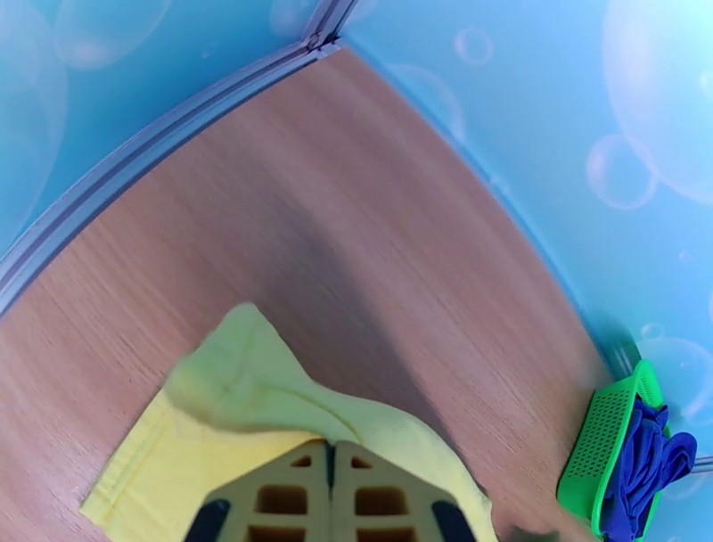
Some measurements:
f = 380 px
Given 20 cm, is the spot at (x=617, y=125) nearer the camera than that?
A) No
B) Yes
-> A)
Depth reading at the spot at (x=228, y=160)?
A) 6.2 cm
B) 18.2 cm
C) 10.6 cm
D) 31.1 cm
-> D)
Which one is more in the foreground, the spot at (x=364, y=363) or the spot at (x=155, y=439)?
A) the spot at (x=155, y=439)
B) the spot at (x=364, y=363)
-> A)
Camera-to-spot at (x=128, y=127) range?
A) 28.5 cm
B) 41.2 cm
C) 59.5 cm
-> A)
Estimate the distance between the camera and the spot at (x=139, y=309).
A) 12.1 cm
B) 25.3 cm
C) 53.0 cm
-> B)
Depth estimate for the spot at (x=458, y=167), please.
A) 85.1 cm
B) 40.7 cm
-> B)
